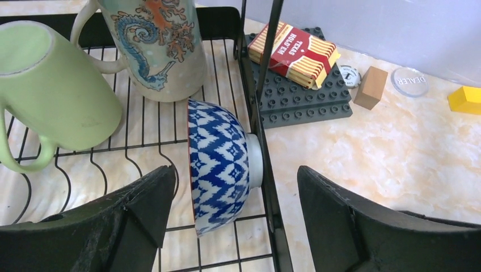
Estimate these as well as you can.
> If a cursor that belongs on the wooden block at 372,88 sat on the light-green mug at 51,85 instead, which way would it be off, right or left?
Left.
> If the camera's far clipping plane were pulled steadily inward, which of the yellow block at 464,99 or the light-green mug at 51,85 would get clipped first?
The yellow block.
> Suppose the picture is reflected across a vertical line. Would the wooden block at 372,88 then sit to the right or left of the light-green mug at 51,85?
Left.
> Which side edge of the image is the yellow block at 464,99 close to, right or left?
Right.
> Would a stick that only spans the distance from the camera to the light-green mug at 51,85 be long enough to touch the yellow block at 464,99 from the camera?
No.
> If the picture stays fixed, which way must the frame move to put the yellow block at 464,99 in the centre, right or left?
Right.
